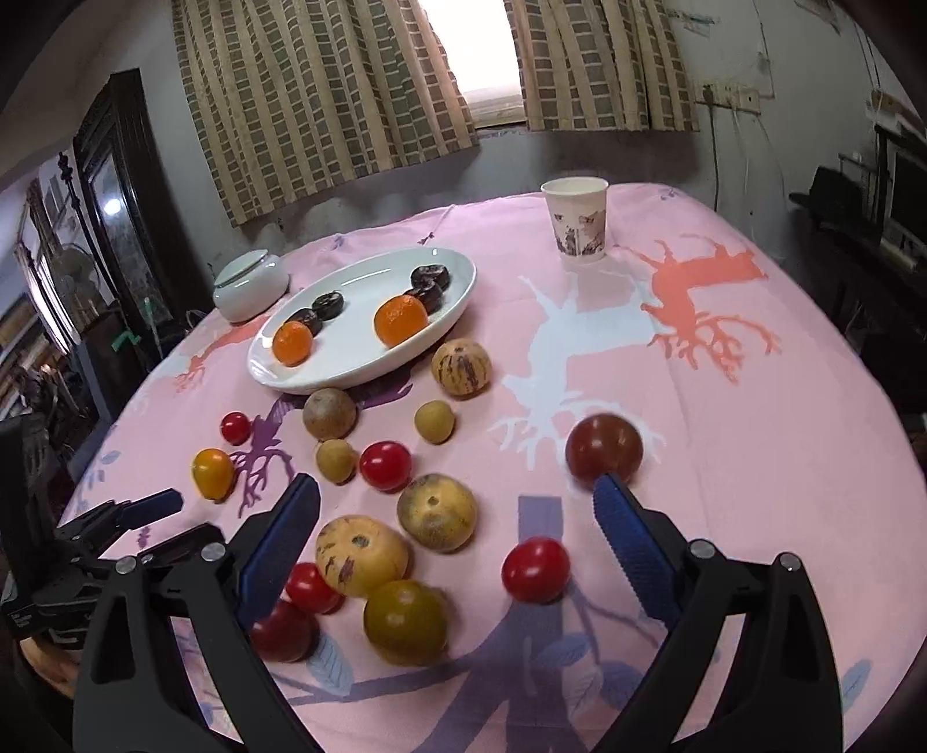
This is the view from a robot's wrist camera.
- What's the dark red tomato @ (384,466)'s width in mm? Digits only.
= 32
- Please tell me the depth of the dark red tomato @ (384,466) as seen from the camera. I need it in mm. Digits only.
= 199
